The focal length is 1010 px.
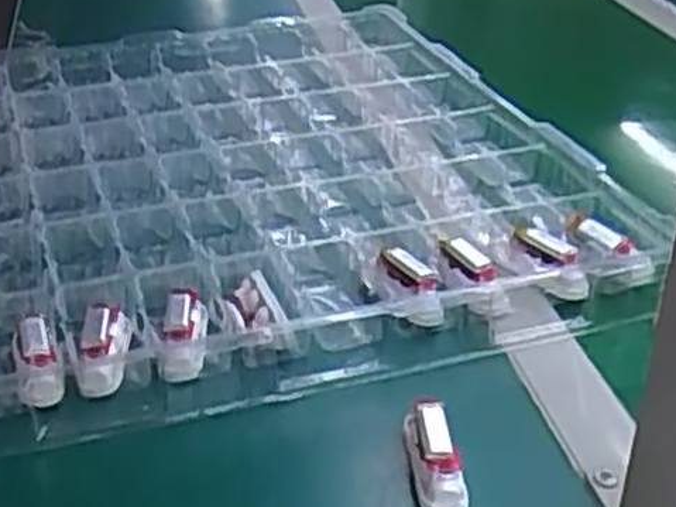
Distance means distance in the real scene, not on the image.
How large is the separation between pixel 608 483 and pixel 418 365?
0.372 feet

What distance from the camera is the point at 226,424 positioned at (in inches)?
19.71

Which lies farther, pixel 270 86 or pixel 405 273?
pixel 270 86

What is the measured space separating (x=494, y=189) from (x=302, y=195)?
138 mm

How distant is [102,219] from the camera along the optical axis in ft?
2.030

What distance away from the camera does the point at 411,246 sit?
0.606m

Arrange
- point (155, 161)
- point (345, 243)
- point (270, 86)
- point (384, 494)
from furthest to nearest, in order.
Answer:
point (270, 86), point (155, 161), point (345, 243), point (384, 494)

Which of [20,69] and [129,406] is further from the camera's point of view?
[20,69]

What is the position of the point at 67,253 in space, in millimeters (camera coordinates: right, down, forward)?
(-170, 0, 622)

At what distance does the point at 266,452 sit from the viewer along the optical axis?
1.611 ft

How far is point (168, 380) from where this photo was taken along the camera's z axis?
51.8 centimetres

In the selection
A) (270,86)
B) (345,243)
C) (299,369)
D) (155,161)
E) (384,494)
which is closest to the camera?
(384,494)

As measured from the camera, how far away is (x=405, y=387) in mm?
526

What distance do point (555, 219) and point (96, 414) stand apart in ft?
0.997

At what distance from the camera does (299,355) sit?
54.1 cm

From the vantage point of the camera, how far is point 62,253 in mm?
621

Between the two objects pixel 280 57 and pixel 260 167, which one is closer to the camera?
pixel 260 167

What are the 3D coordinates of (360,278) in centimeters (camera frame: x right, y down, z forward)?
(1.3, 1.5, 59.9)

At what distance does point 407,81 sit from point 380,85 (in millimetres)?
31

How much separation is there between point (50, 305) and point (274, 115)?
339 millimetres

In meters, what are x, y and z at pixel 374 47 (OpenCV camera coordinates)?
(0.033, -0.184, 0.895)

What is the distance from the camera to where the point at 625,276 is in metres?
0.587

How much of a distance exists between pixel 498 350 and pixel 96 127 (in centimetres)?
35.4
